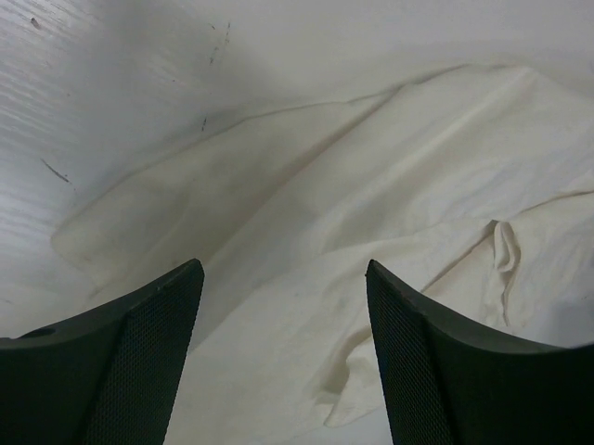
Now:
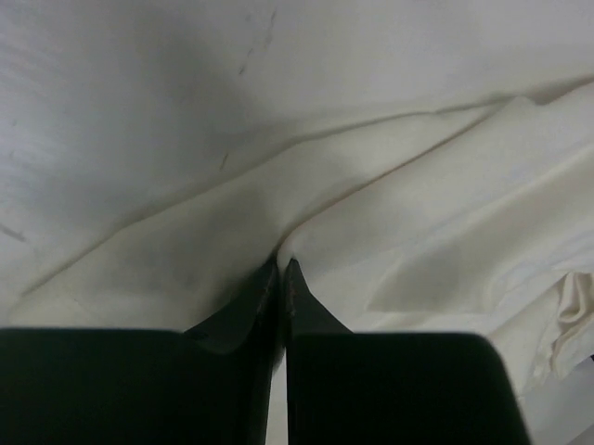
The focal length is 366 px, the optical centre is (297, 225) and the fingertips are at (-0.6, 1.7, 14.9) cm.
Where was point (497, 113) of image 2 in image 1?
[394, 96]
